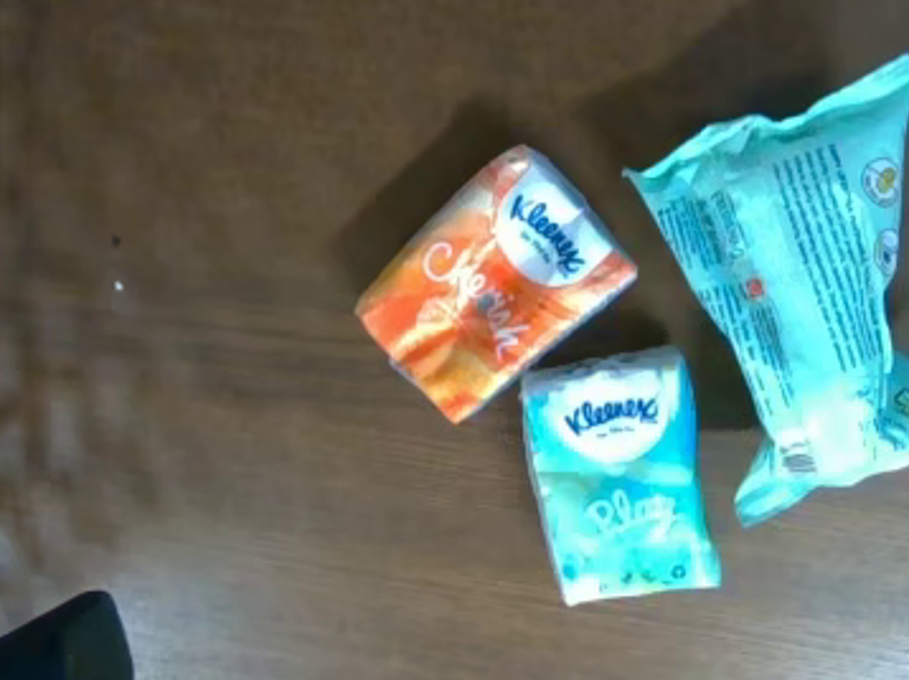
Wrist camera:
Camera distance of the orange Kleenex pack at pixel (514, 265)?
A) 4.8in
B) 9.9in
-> B
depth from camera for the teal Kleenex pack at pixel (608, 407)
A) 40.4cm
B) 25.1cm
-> B
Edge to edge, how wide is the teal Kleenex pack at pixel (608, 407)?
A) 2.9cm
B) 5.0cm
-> B
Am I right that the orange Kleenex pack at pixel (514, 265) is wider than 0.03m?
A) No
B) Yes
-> B
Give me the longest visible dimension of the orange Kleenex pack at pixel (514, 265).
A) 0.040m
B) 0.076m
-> B
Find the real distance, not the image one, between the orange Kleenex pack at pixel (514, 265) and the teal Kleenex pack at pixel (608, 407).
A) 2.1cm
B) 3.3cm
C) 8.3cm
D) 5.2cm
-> D
